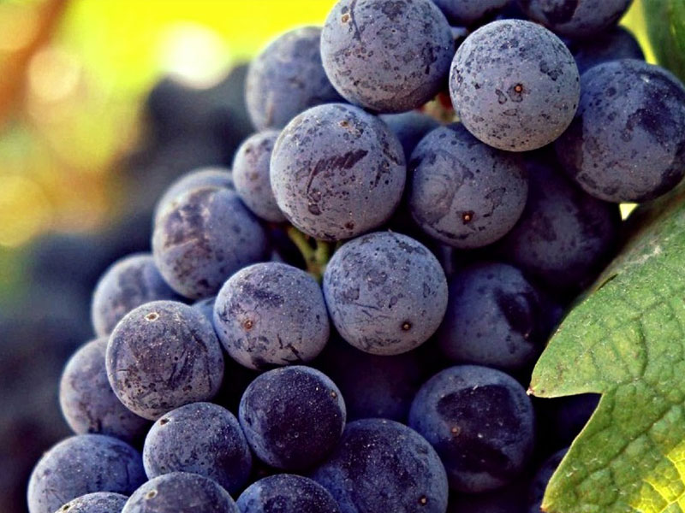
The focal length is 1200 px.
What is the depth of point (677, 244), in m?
0.119
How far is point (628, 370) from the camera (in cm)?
11.2
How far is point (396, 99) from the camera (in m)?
0.121
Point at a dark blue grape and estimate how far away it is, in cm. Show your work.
Position in the image: (561, 228)
Edge pixels: (542, 151), (576, 290)
Size in the image = √((576 − 542)² + (290 − 151)²) = 143 px
Physical size ≈ 1.5 cm
Depth = focal length × physical size / size in the image = 1200 × 1.5 / 143 = 12.6 cm
